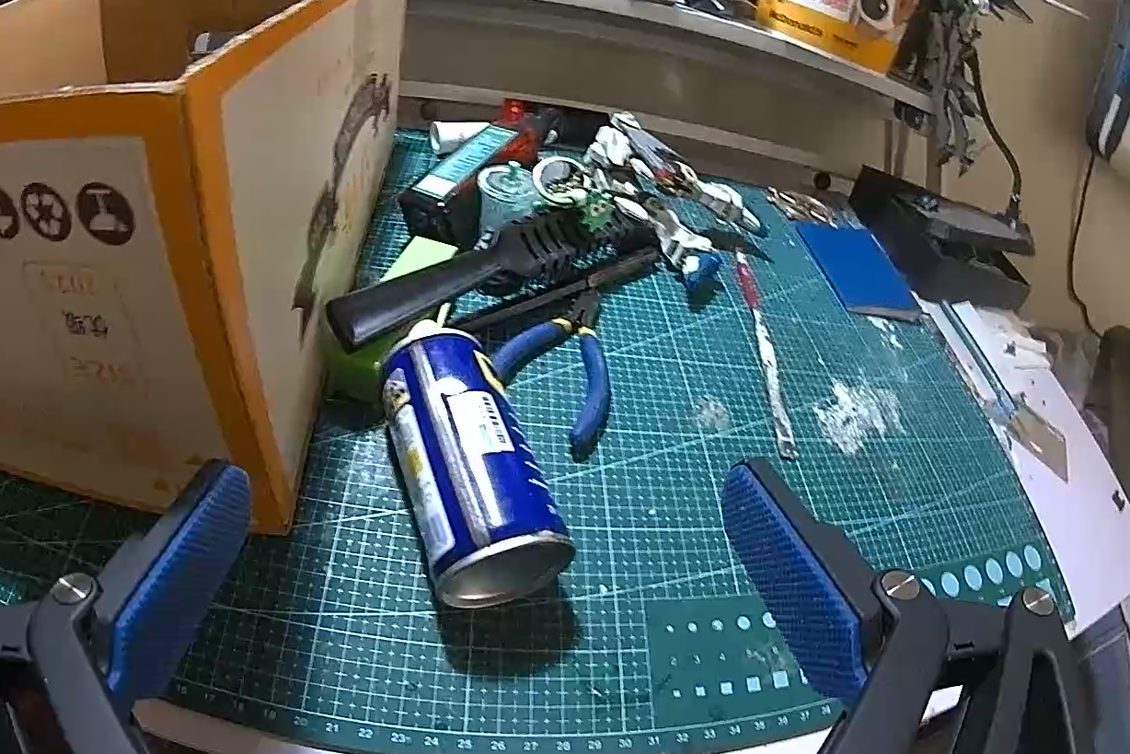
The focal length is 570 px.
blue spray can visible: Yes.
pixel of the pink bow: Not in frame.
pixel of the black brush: (490,267)
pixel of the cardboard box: (57,258)
